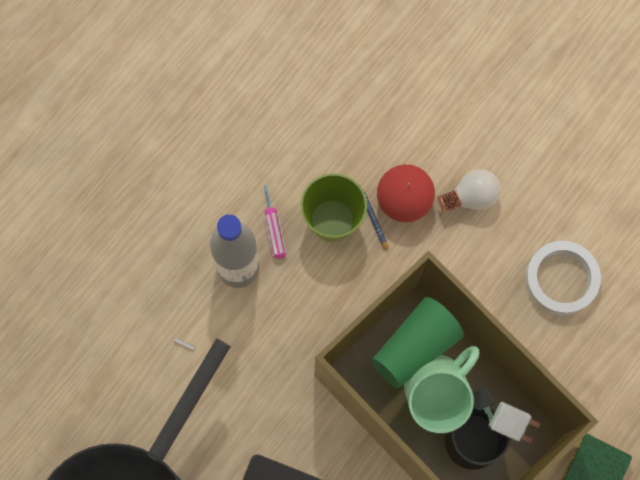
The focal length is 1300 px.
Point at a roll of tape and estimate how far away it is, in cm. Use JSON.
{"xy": [578, 255], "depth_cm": 182.0}
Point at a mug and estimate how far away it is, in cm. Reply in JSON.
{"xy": [442, 392], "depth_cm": 169.5}
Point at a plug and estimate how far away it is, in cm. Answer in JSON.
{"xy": [512, 422], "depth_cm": 165.4}
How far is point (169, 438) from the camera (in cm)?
165.4
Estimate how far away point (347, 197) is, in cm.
182.6
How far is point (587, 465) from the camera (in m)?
1.744
